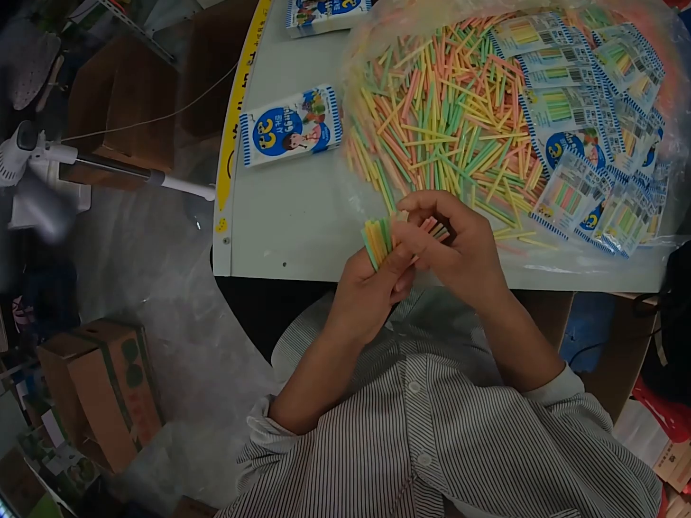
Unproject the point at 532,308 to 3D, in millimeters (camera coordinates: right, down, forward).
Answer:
(321, 83, 420)

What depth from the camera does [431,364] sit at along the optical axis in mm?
281

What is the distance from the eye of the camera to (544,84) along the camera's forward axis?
9.36 inches

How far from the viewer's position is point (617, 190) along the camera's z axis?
0.800ft

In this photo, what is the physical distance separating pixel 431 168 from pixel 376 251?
119 mm

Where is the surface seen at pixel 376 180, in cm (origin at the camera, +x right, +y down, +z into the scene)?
(3.1, -8.2, 29.5)

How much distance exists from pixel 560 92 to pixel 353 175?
0.887 ft

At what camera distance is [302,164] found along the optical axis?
30.2 centimetres

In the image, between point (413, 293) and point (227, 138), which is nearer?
point (227, 138)

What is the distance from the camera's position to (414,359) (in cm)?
28.7

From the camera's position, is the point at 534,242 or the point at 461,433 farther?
the point at 534,242

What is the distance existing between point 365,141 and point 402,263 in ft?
0.457

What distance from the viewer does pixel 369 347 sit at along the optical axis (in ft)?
1.288

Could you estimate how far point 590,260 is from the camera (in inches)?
10.68

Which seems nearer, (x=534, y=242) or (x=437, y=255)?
(x=437, y=255)

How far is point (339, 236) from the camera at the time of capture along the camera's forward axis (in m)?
0.307

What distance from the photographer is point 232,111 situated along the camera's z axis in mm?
300

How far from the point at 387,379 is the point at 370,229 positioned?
0.524 feet

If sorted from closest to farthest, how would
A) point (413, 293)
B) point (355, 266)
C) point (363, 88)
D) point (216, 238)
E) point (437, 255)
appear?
point (437, 255)
point (355, 266)
point (363, 88)
point (216, 238)
point (413, 293)

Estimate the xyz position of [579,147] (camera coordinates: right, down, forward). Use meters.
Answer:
(0.271, -0.139, 0.242)

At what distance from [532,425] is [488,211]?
231 mm

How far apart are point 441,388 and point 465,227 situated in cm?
16.2

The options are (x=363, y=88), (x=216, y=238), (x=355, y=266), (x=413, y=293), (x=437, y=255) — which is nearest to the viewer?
(x=437, y=255)
